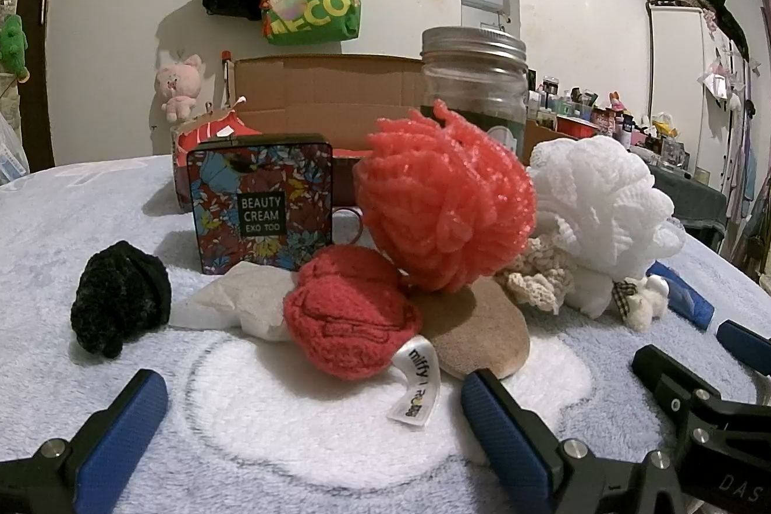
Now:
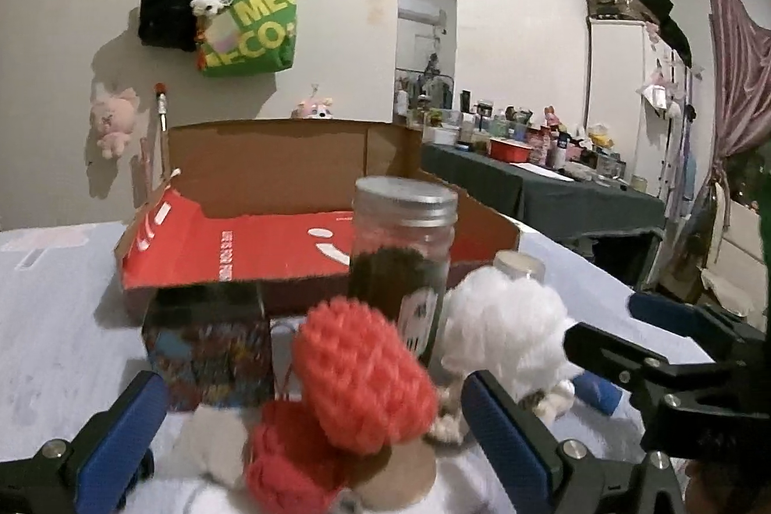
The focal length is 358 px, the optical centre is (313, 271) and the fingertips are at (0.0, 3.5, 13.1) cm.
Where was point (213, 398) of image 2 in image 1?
[259, 255]
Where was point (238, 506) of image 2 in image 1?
[269, 362]
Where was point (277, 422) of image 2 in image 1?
[332, 251]
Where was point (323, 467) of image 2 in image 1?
[389, 295]
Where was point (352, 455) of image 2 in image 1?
[427, 288]
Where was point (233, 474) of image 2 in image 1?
[268, 319]
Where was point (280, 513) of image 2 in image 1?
[324, 363]
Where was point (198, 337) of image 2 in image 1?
[250, 164]
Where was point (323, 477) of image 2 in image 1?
[389, 306]
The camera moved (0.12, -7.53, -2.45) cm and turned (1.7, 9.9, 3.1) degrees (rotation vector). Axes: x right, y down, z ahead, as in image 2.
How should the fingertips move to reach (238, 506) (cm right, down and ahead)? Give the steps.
Match in image 1: (269, 362)
Lens distortion: too large to triangulate
Depth by eye ≈ 14.2 cm
Right of the camera ≈ -3.6 cm
Down from the camera ≈ 11.3 cm
From the fingertips = (right, down, depth) - fingertips = (-3.6, 11.3, 14.2) - (0.0, 3.5, 13.1) = (-3.6, 7.8, 1.1) cm
If I closed now, would that point be between the fingertips? no
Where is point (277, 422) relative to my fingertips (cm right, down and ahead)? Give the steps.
Match in image 1: (332, 251)
Lens distortion: small
Without the rotation = (332, 251) rotated by (-1.7, -9.9, -3.1) degrees = (269, 262)
Parallax in y = 262 - 422 = -160 px
Pixels from centre = 262 - 271 = -9 px
Depth = (focal length · move down - pixels from centre · move ahead) / parallax = (358 · (-7.53) - (-9) · (-2.45)) / (-160) = (-2695.74 - 22.05) / (-160) = -2717.79 / (-160) = 17.0 cm
Right of the camera ≈ -1.8 cm
Down from the camera ≈ 7.7 cm
From the fingertips = (right, down, depth) - fingertips = (-1.8, 7.7, 17.0) - (0.0, 3.5, 13.1) = (-1.8, 4.2, 3.9) cm
If I closed now, would that point be between the fingertips? no
